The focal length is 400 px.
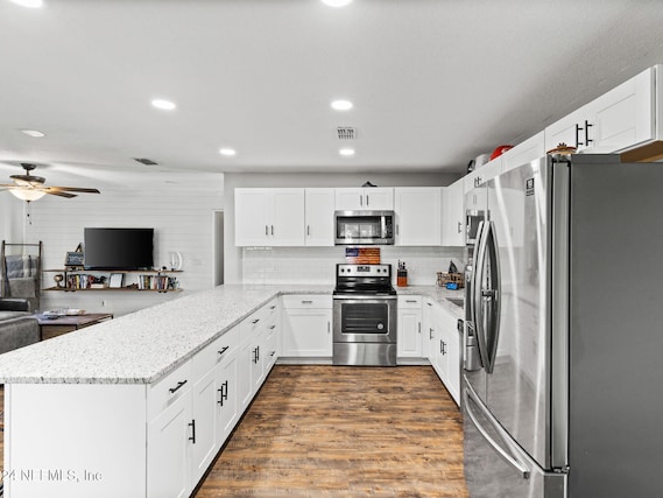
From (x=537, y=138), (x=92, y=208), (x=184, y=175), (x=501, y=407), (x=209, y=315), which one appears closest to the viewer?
(x=501, y=407)

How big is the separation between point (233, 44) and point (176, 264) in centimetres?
617

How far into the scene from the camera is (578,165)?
135 cm

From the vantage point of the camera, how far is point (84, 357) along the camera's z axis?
6.20 feet

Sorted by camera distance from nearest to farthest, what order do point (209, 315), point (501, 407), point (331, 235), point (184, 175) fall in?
point (501, 407), point (209, 315), point (331, 235), point (184, 175)

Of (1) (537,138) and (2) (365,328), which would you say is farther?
(2) (365,328)

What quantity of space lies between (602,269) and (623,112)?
685mm

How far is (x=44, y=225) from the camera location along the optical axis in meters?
7.58

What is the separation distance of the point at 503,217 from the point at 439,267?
11.6 feet

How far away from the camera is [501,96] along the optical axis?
2453 millimetres

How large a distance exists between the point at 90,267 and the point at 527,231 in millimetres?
7830

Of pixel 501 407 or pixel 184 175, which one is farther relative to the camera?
pixel 184 175

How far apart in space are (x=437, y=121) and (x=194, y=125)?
191 centimetres

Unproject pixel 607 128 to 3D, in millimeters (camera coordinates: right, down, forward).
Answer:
(1190, -517, 1655)

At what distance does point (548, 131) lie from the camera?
2165 mm

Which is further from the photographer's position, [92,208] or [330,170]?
[92,208]

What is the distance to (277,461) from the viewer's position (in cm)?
257

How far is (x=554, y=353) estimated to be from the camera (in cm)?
138

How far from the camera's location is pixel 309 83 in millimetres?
2298

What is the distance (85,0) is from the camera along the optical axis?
1.57 metres

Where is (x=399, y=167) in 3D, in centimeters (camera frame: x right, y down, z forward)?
(82, -99, 474)

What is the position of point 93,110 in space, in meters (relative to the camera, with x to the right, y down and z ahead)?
(-1.67, -0.98, 2.86)

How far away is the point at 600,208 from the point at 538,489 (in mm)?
1033
